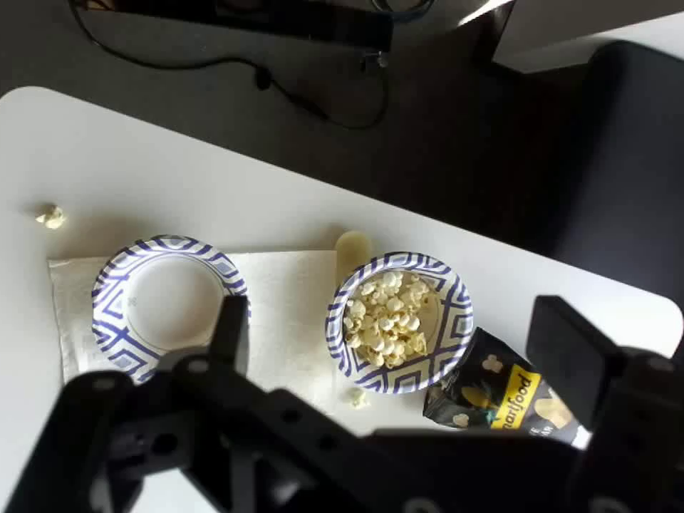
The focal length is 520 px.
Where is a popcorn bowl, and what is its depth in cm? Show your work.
Location: (448, 326)
Edges: (333, 361), (464, 285)
Size in pixels = √((464 - 333)² + (361 - 285)²) = 151 px
Real size ≈ 15.0 cm
Depth = focal length × real size / size in pixels = 520 × 15.0 / 151 = 51.7 cm
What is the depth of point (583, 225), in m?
0.889
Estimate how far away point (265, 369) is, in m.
0.549
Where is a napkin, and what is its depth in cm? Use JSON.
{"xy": [290, 278], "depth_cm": 52.9}
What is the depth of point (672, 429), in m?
0.088
